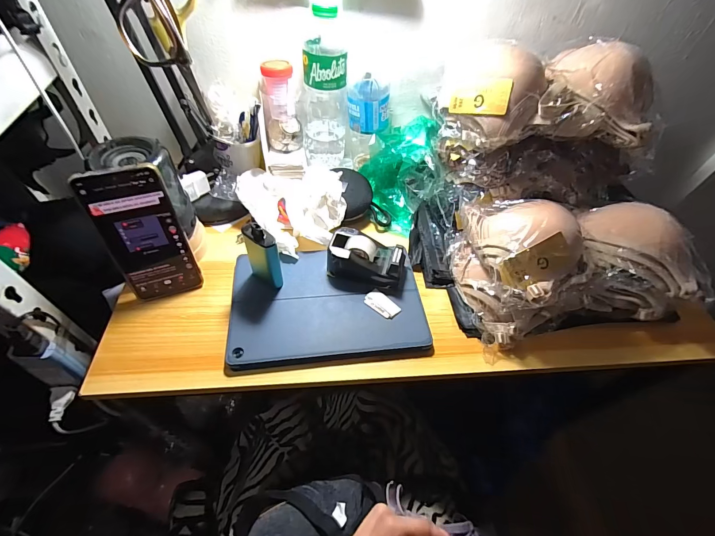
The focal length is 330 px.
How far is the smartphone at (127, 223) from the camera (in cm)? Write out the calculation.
Edges: (110, 170), (165, 297)
Actual size across the view ≈ 15.7 cm
Size in pixels = √((165 − 110)² + (297 − 170)²) = 138 px
Distance from the camera = focal length × actual size / size in pixels = 330 × 15.7 / 138 = 37.5 cm
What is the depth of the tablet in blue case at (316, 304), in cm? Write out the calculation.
Edges: (227, 328), (424, 309)
Actual size across the view ≈ 25.7 cm
Size in pixels = √((424 − 227)² + (328 − 309)²) = 198 px
Distance from the camera = focal length × actual size / size in pixels = 330 × 25.7 / 198 = 42.8 cm
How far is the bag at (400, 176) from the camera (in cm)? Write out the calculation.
Edges: (436, 124), (379, 205)
Actual size across the view ≈ 15.7 cm
Size in pixels = √((436 − 379)² + (205 − 124)²) = 99 px
Distance from the camera = focal length × actual size / size in pixels = 330 × 15.7 / 99 = 52.3 cm
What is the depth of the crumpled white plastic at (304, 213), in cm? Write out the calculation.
Edges: (241, 203), (346, 203)
Actual size across the view ≈ 15.2 cm
Size in pixels = 346 − 241 = 105 px
Distance from the camera = focal length × actual size / size in pixels = 330 × 15.2 / 105 = 47.8 cm
